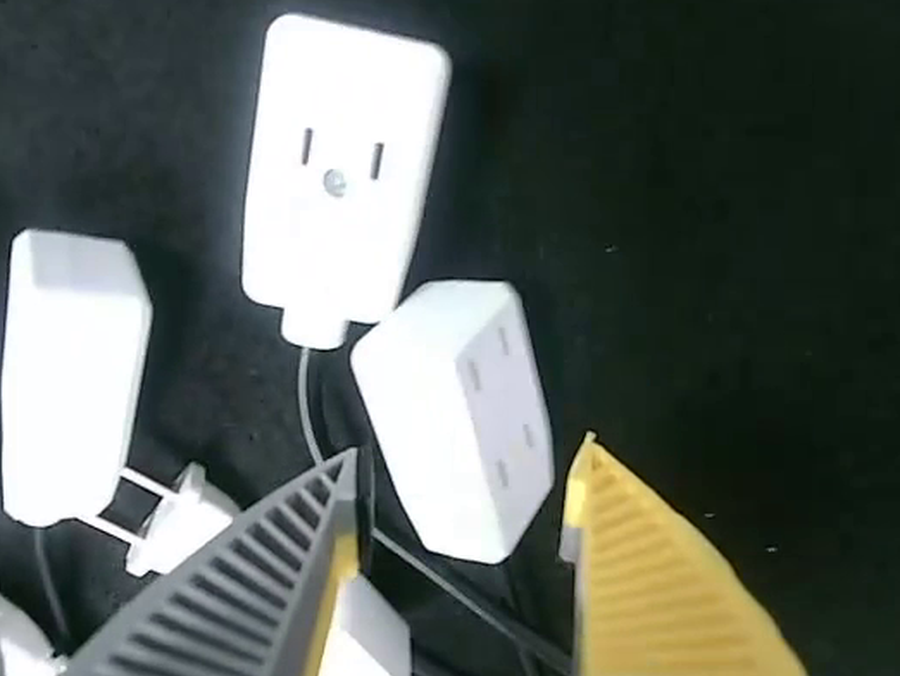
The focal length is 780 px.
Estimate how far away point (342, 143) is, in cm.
13.1
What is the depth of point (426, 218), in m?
0.153
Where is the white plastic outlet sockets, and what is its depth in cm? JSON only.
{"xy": [343, 175], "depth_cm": 13.3}
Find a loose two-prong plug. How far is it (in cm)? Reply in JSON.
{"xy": [181, 526], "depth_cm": 16.0}
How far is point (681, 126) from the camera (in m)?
0.148
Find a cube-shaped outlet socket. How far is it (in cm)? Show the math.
Position in the image: (452, 416)
Edge pixels: (424, 283), (490, 565)
Size in the image = sqrt((490 - 424)^2 + (565 - 283)^2) = 290 px
True size ≈ 5.4 cm
Distance from the camera = focal length * true size / size in the image = 780 * 5.4 / 290 = 14.5 cm
